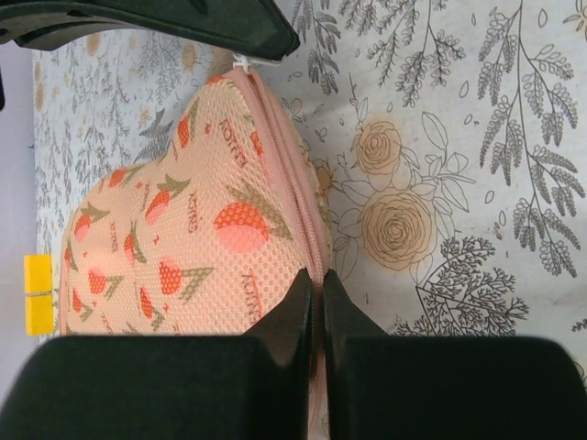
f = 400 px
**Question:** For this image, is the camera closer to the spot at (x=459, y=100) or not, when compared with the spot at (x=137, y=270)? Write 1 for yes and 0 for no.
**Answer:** 1

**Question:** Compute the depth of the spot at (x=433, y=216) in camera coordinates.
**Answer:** 0.173 m

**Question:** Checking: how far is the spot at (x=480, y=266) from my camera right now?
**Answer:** 0.158 m

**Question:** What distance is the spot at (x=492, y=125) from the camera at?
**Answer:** 0.155 m

